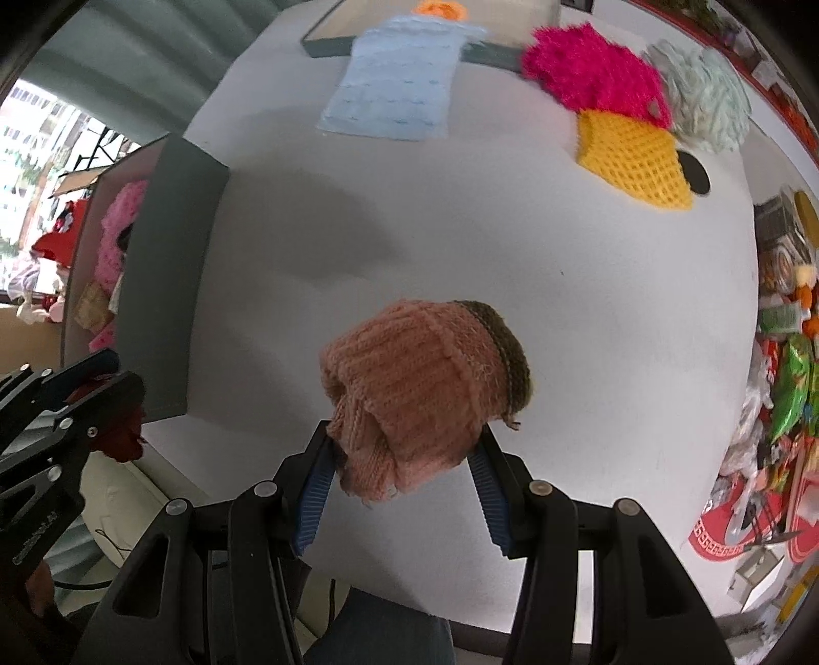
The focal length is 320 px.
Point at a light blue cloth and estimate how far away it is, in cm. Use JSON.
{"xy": [393, 88], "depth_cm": 20.4}
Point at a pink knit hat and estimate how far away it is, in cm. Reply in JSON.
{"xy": [413, 382], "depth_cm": 8.6}
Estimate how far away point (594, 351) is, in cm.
20.0
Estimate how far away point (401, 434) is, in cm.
8.5
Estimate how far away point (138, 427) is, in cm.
11.9
